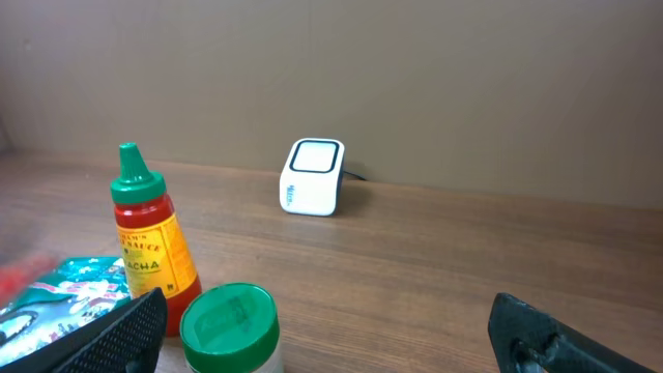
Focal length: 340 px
[INFO] the bottle near (x=160, y=267) lateral side relative to the gripper: left
[INFO] TCP to the bottle near (x=160, y=267) along tool axis: 15.7 cm
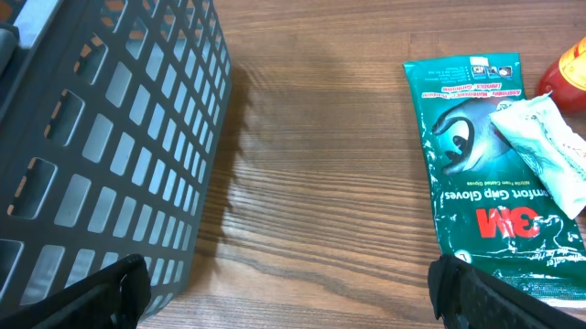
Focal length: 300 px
[INFO] the sriracha bottle lateral side relative to the gripper: right
[INFO] TCP to the sriracha bottle along tool axis: 26.0 cm
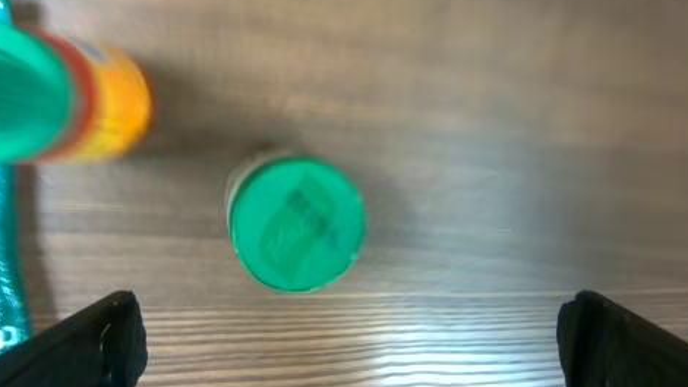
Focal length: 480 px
[INFO] the broad green lid near (x=296, y=219) lateral side relative to the gripper: left
[INFO] TCP to the broad green lid near (x=296, y=219) along tool axis: 11.8 cm
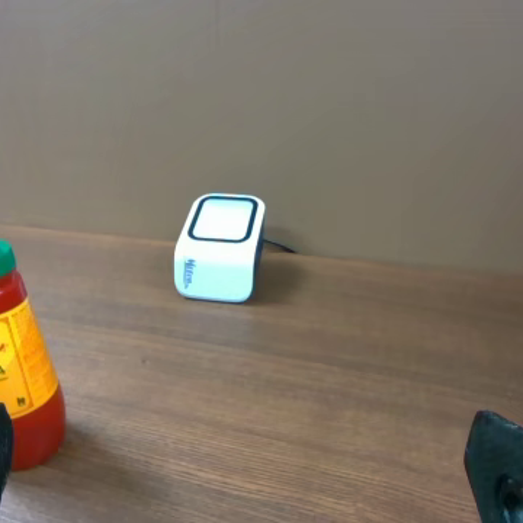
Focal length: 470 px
[INFO] the bottle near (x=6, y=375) lateral side relative to the gripper: left
[INFO] TCP to the bottle along tool axis: 15.7 cm
